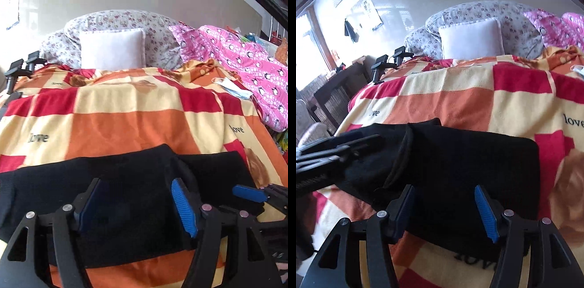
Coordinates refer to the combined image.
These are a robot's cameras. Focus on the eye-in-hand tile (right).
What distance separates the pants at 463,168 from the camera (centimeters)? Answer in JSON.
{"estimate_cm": 12.7}
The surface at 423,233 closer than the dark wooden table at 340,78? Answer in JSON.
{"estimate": true}
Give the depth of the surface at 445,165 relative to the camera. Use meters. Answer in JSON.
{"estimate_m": 0.133}
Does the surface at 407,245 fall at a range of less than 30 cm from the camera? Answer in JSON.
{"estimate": true}
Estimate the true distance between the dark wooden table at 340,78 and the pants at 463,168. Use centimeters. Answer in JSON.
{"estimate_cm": 190.1}
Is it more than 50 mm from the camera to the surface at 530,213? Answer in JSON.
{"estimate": true}
